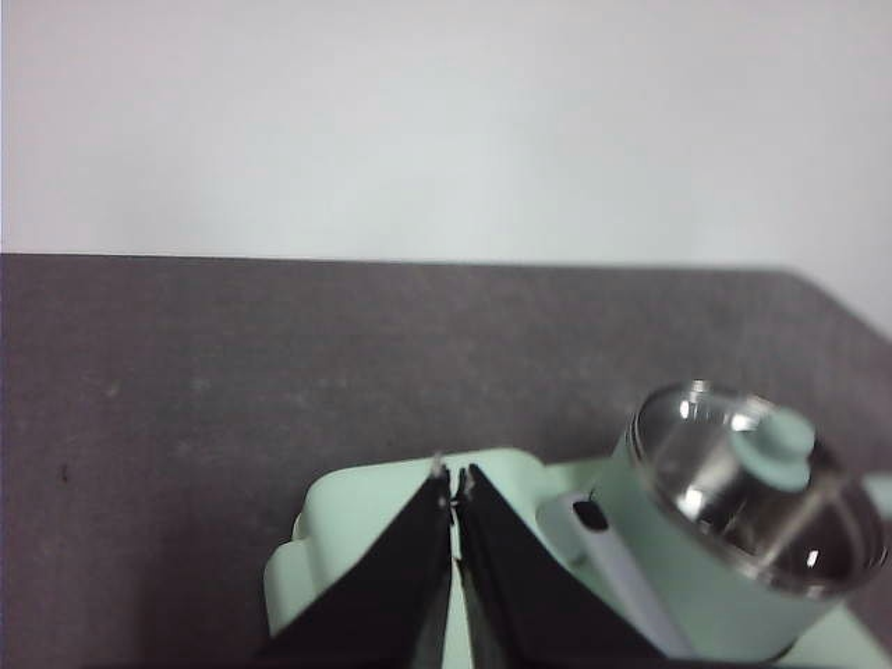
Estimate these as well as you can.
What's the forward offset of the lid from the fingertips along the tool axis?
=> The lid: 254 millimeters.
hmm, the lid... left of my hand or right?
=> From what I can see, right.
